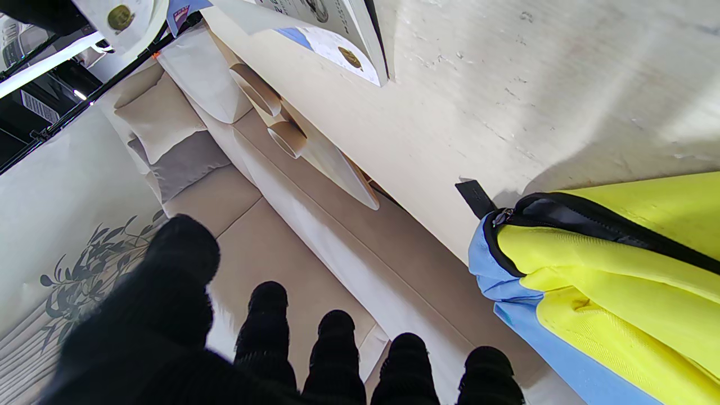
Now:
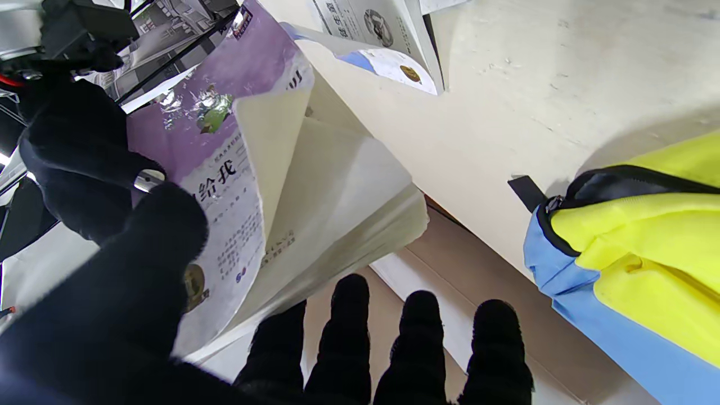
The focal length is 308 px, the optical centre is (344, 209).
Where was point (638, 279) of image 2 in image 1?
[586, 317]
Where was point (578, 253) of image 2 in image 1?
[523, 274]
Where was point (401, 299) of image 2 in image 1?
[348, 293]
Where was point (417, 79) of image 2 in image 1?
[358, 64]
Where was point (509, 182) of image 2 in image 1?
[457, 185]
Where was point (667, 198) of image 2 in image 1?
[633, 256]
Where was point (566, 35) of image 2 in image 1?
[529, 32]
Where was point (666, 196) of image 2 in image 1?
[632, 253]
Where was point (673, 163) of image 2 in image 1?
[642, 210]
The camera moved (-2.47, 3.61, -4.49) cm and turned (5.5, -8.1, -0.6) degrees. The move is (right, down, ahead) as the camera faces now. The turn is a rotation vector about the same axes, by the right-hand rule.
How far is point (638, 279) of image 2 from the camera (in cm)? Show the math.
In image 1: (586, 317)
Lens distortion: small
Without the rotation = (586, 317) rotated by (-5.5, 8.1, 0.6) degrees = (678, 373)
Parallax in y = 373 - 279 = 94 px
Pixels from centre = 373 - 209 = 164 px
Depth = (focal length * move down - pixels from centre * move ahead) / parallax = (308 * 3.61 - 164 * (-4.49)) / 94 = (1111.88 - (-736.36)) / 94 = 1848.24 / 94 = 19.7 cm
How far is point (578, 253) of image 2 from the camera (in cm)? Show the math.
In image 1: (523, 274)
Lens distortion: small
Without the rotation = (523, 274) rotated by (-5.5, 8.1, 0.6) degrees = (592, 317)
Parallax in y = 317 - 253 = 64 px
Pixels from centre = 317 - 209 = 108 px
Depth = (focal length * move down - pixels from centre * move ahead) / parallax = (308 * 3.61 - 108 * (-4.49)) / 64 = (1111.88 - (-484.92)) / 64 = 1596.8 / 64 = 24.9 cm
